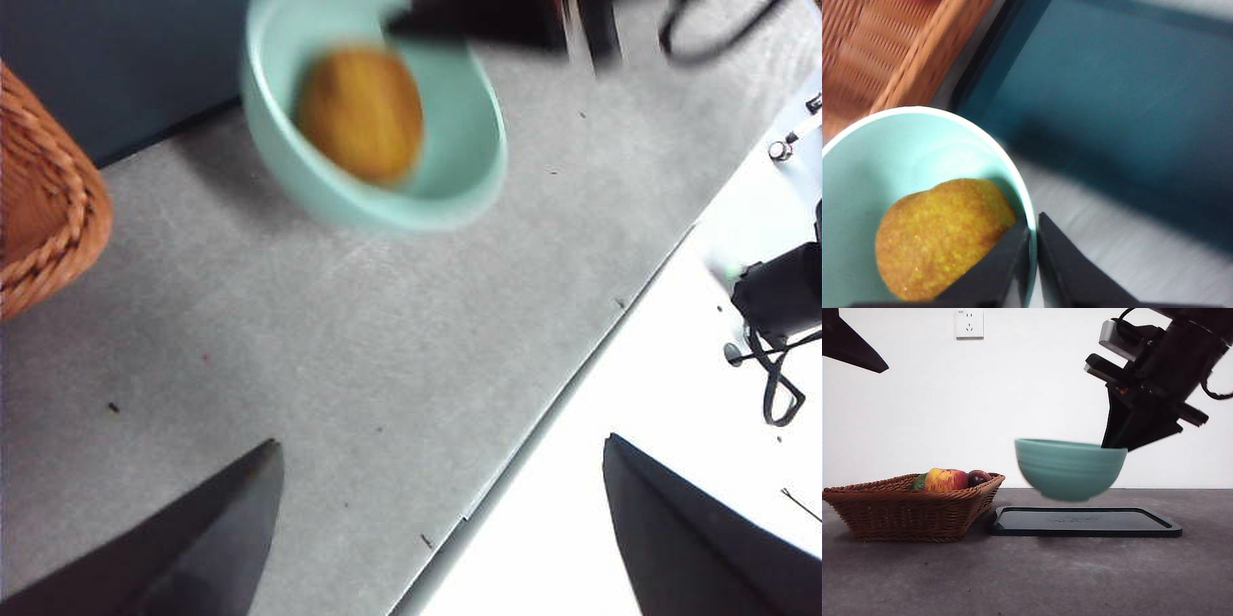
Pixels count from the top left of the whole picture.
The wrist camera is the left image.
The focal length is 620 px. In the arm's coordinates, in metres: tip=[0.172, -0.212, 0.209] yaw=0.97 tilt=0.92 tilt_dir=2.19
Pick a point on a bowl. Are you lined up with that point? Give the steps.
Bowl: at (464, 184)
Spot straight below the gripper: (271, 553)
Error right in the picture ≈ 0.061 m
Error up in the picture ≈ 0.173 m
Picture right, in the arm's axes = (cos(yaw), sin(yaw)) = (cos(0.97), sin(0.97)) = (0.565, 0.825)
Picture up, in the arm's axes = (-sin(yaw), cos(yaw)) = (-0.825, 0.565)
Move = error right × picture right + error up × picture up = 0.061 × (0.565, 0.825) + 0.173 × (-0.825, 0.565) = (-0.108, 0.148) m
New position = tip + move = (0.172, -0.212) + (-0.108, 0.148) = (0.064, -0.064) m
Length of the move = √((-0.108)² + 0.148²) = 0.183 m
Lined up (within 0.02 m)? 0.183 ≥ 0.02, so no
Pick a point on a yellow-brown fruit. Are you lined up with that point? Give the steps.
Yellow-brown fruit: at (360, 114)
Spot straight below the gripper: (271, 553)
Error right in the picture ≈ 0.002 m
Error up in the picture ≈ 0.187 m
Picture right, in the arm's axes = (cos(yaw), sin(yaw)) = (cos(0.97), sin(0.97)) = (0.565, 0.825)
Picture up, in the arm's axes = (-sin(yaw), cos(yaw)) = (-0.825, 0.565)
Move = error right × picture right + error up × picture up = 0.002 × (0.565, 0.825) + 0.187 × (-0.825, 0.565) = (-0.153, 0.107) m
New position = tip + move = (0.172, -0.212) + (-0.153, 0.107) = (0.019, -0.105) m
Length of the move = √((-0.153)² + 0.107²) = 0.187 m
Lined up (within 0.02 m)? 0.187 ≥ 0.02, so no
